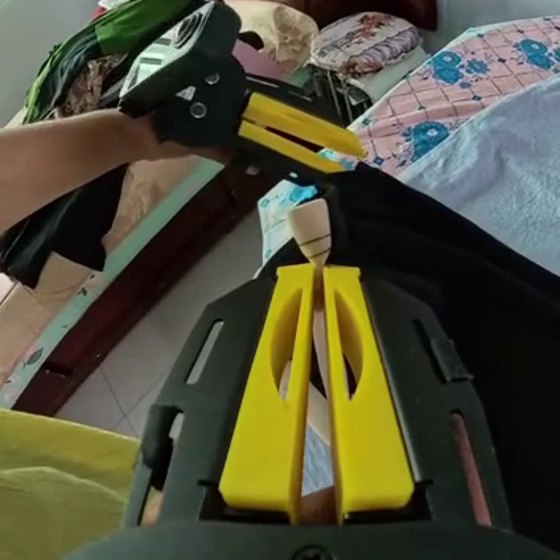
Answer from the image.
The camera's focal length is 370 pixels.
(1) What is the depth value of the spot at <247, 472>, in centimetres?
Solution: That's 6.3 centimetres.
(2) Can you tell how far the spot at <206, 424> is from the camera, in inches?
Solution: 2.8 inches, roughly.
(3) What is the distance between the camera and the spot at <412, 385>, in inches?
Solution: 3.0 inches from the camera.
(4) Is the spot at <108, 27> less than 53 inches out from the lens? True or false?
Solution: true
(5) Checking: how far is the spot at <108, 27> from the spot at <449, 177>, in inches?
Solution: It comes to 34.2 inches.
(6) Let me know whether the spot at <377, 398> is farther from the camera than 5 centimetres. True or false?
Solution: true
